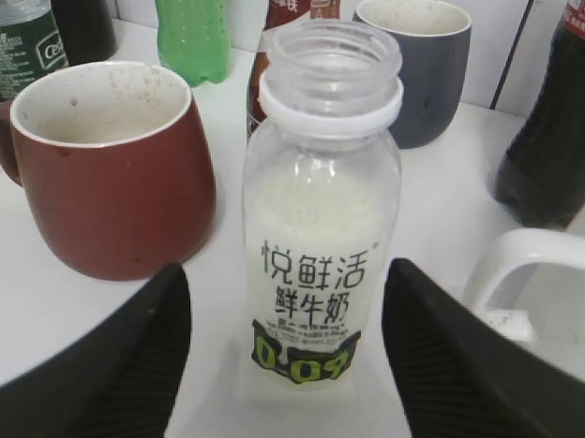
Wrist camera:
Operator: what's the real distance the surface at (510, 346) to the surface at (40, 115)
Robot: about 220 mm
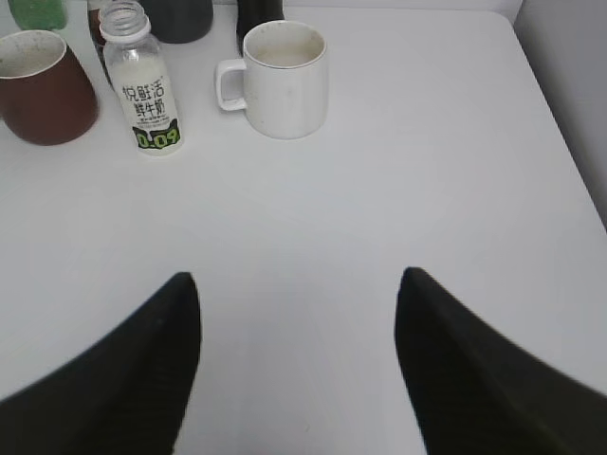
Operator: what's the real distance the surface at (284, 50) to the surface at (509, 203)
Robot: about 274 mm
